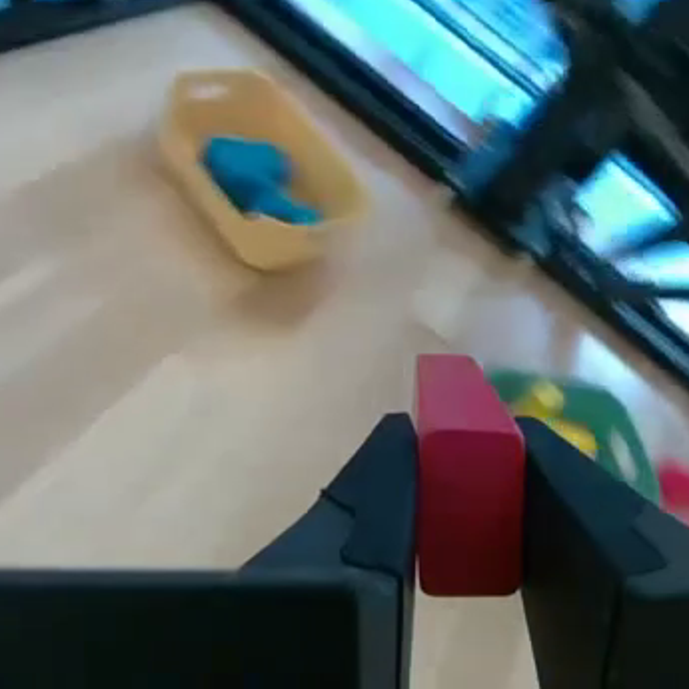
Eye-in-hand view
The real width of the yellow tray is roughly 6.4 inches.
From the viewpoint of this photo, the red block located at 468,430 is 3.5 inches away.
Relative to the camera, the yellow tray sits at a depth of 19.6 inches.
